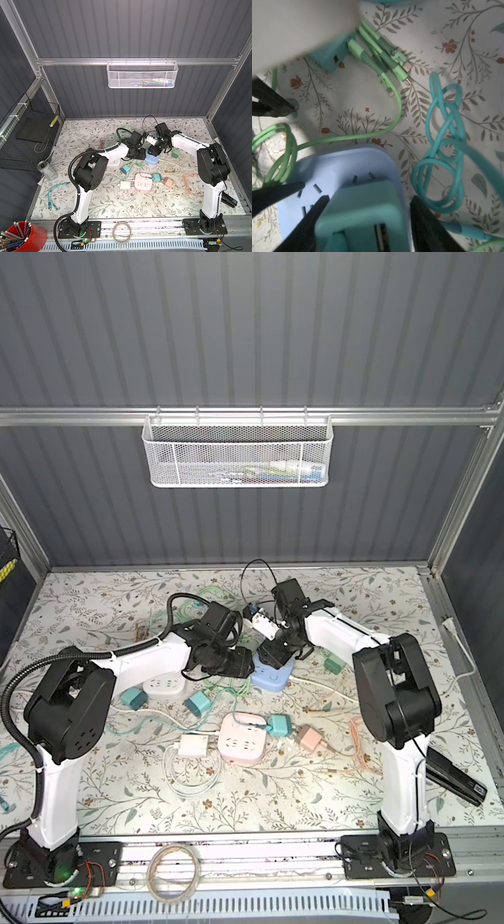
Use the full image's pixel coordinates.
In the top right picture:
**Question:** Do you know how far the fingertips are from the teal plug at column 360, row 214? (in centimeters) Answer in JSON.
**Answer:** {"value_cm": 3.5}

